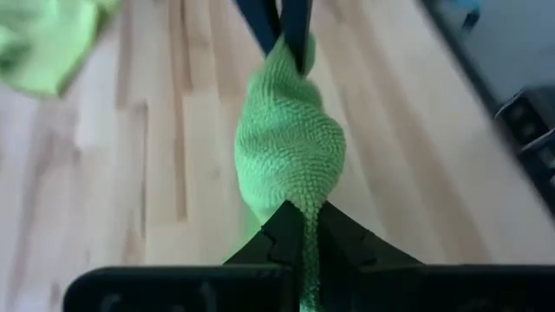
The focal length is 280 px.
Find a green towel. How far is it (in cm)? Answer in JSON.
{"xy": [290, 139], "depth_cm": 10.1}
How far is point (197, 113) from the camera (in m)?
0.324
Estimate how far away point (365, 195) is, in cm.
26.4
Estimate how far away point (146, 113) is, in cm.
33.2
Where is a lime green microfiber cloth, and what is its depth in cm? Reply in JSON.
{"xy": [48, 27], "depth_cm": 40.7}
